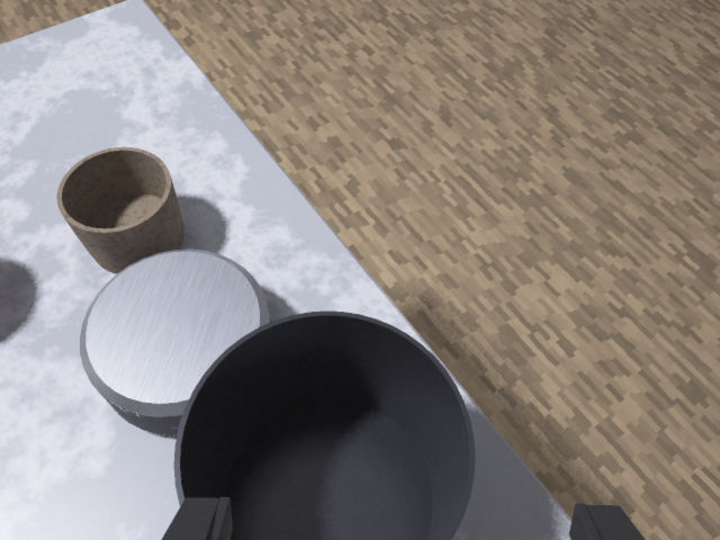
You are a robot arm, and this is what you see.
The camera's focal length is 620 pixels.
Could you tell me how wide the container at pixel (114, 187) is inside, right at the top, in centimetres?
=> 5
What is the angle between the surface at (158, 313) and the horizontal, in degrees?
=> 0
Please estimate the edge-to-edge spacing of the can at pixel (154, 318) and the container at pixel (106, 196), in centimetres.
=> 1
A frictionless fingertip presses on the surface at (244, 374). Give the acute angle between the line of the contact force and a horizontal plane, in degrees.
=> 1
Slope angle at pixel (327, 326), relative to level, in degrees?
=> 89
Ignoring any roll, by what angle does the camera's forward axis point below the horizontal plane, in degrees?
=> 57
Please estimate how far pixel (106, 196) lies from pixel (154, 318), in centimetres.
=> 10
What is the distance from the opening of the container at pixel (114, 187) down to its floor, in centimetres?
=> 3
